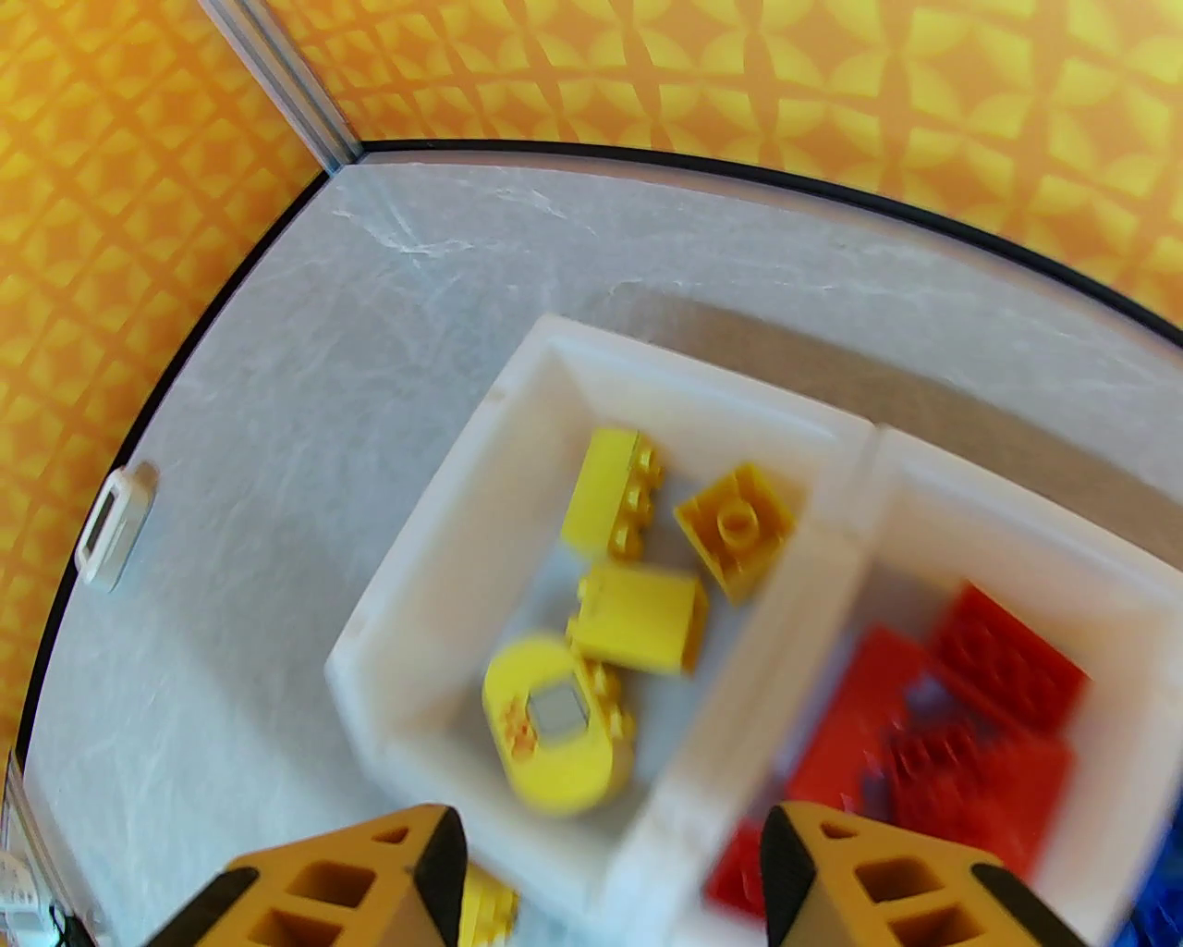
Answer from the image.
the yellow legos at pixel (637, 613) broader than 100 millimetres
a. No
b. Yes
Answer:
a.
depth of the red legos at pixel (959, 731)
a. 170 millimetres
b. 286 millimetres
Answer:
a.
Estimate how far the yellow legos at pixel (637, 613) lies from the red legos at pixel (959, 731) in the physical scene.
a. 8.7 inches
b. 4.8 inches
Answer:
b.
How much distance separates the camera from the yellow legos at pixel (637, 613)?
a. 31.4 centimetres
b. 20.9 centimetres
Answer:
b.
